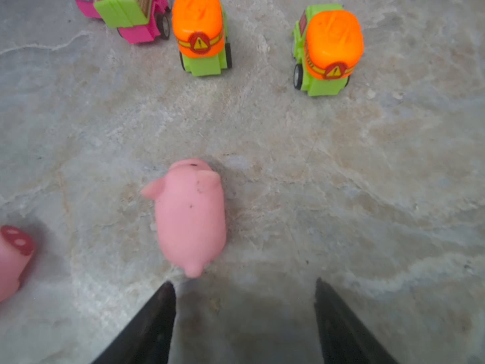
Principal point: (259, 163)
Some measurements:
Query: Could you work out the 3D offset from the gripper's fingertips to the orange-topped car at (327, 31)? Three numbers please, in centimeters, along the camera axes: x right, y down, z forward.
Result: (4.0, -11.1, 1.2)
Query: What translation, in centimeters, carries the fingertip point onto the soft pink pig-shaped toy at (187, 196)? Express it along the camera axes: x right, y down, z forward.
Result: (-2.3, -3.9, -0.2)
